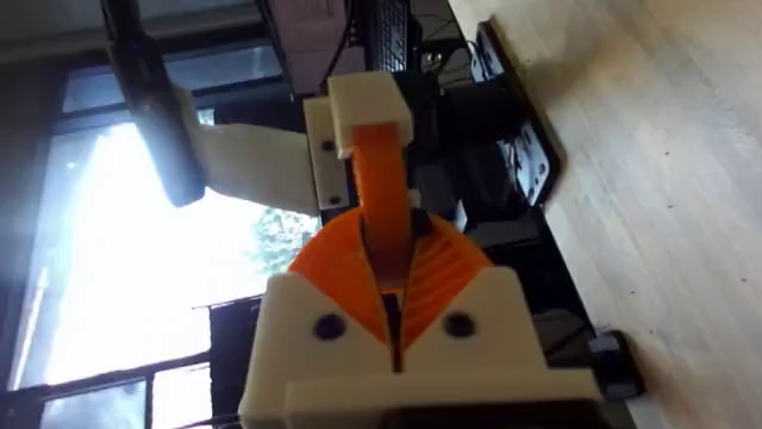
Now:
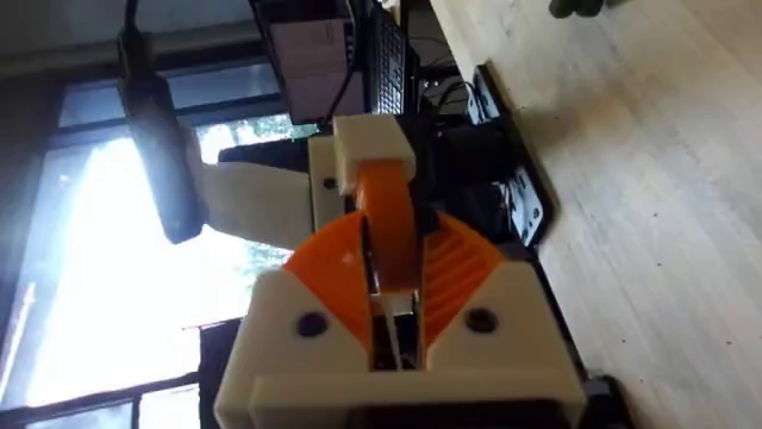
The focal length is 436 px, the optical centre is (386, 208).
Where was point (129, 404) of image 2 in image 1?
[143, 383]
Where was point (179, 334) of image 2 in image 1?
[188, 313]
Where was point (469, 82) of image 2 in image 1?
[472, 41]
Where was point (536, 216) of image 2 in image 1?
[542, 172]
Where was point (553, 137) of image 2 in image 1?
[558, 87]
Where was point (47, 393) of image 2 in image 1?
[63, 375]
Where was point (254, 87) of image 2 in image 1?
[256, 70]
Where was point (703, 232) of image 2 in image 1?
[717, 166]
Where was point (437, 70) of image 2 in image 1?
[441, 43]
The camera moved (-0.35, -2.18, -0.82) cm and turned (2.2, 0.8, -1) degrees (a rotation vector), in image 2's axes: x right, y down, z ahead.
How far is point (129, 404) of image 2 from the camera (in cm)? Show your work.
In image 1: (143, 383)
Lens distortion: small
Without the rotation = (143, 383) rotated by (-2.2, -0.8, 1) degrees = (128, 400)
Parallax in y = 400 − 404 = -4 px, too small to triangulate
Estimated depth ≈ 256.8 cm
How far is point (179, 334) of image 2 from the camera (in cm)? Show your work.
In image 1: (188, 313)
Lens distortion: small
Without the rotation = (188, 313) rotated by (-2.2, -0.8, 1) degrees = (177, 328)
Parallax in y = 328 − 334 = -6 px, too small to triangulate
Estimated depth ≈ 272.4 cm
